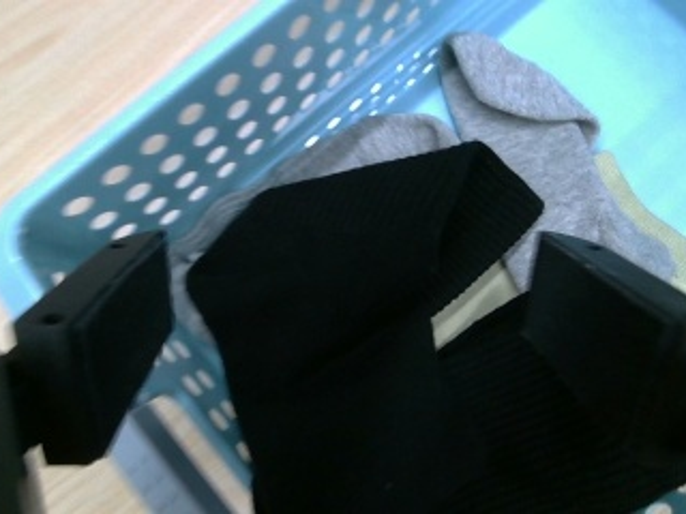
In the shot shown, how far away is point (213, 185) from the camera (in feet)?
0.631

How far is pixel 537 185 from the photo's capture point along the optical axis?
0.654ft

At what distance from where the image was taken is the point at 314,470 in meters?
0.158

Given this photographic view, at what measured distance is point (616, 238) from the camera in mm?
186

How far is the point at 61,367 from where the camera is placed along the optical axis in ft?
0.211

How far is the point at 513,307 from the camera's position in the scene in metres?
0.179

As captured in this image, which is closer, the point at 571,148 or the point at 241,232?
the point at 241,232

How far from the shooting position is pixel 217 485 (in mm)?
193

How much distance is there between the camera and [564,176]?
196mm

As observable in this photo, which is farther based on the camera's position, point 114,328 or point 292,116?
point 292,116

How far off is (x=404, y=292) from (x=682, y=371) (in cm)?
10.0

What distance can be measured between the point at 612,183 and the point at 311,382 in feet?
0.503

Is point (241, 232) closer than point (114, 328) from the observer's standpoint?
No

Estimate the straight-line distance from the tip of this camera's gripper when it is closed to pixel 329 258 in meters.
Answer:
0.052

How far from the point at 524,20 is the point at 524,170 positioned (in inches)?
3.23

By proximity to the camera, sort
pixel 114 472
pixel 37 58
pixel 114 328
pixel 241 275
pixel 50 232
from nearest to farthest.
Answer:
1. pixel 114 328
2. pixel 50 232
3. pixel 241 275
4. pixel 114 472
5. pixel 37 58

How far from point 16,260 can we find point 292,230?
0.086 metres

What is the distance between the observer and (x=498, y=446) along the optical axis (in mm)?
170

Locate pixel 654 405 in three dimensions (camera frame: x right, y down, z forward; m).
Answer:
(0.047, 0.023, 0.073)

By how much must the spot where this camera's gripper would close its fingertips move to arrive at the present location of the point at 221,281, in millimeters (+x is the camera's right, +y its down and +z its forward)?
(-46, 6, 47)

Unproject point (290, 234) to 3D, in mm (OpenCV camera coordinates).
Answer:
(-19, -8, 168)

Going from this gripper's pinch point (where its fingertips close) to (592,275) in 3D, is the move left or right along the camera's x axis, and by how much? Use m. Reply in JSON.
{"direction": "right", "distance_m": 0.040}

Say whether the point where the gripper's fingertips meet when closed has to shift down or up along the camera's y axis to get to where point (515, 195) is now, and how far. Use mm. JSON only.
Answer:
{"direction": "up", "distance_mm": 26}

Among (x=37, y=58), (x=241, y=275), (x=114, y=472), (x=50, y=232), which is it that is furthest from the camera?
(x=37, y=58)

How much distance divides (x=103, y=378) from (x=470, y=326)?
144 mm

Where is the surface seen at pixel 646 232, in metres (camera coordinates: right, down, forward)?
(0.127, -0.010, 0.201)

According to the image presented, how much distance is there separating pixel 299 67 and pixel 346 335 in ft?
0.326
